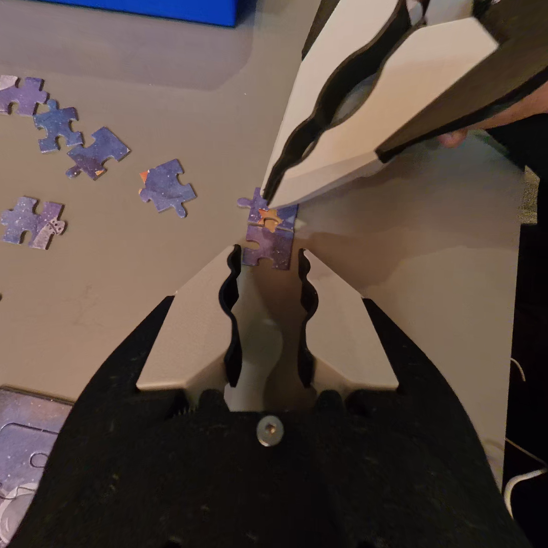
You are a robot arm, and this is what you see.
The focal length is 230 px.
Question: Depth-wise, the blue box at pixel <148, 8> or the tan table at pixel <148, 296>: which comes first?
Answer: The tan table is closest.

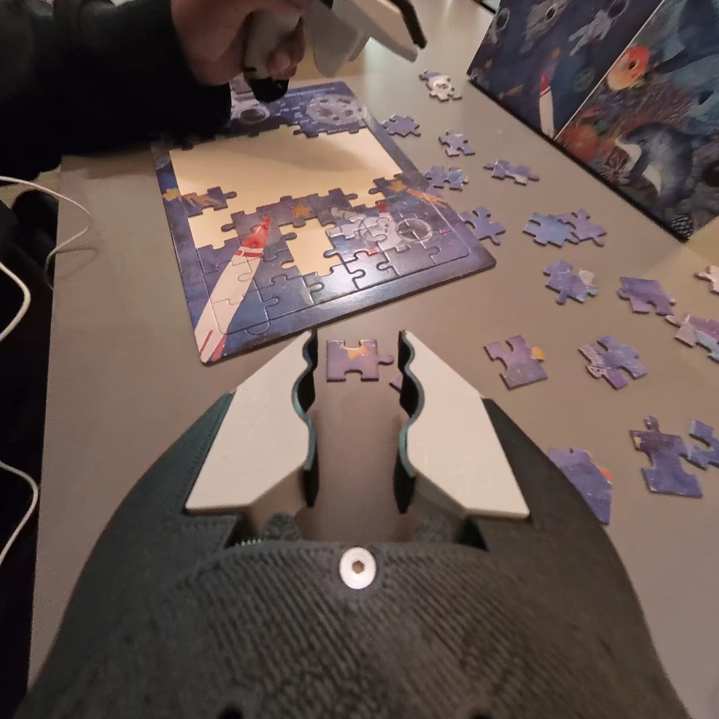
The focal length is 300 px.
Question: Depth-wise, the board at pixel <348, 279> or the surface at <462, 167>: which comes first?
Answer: The board at pixel <348, 279> is closest.

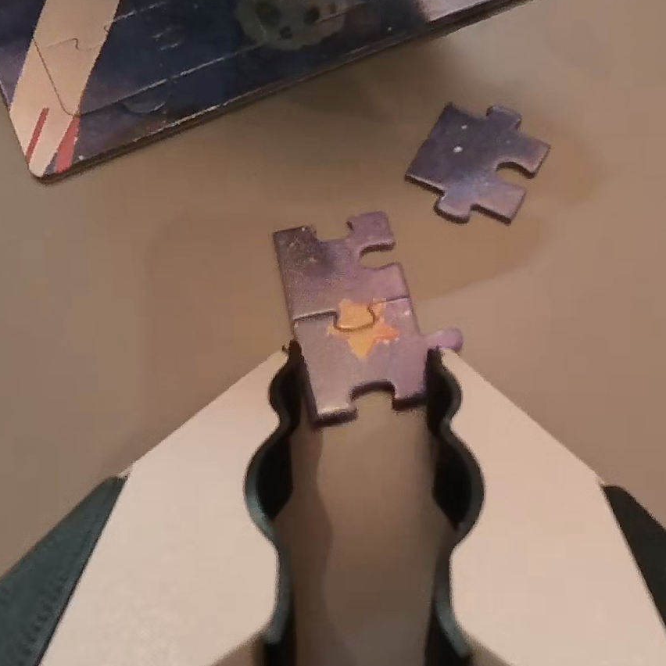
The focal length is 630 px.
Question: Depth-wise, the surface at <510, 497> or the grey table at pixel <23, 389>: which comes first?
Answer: The surface at <510, 497> is closest.

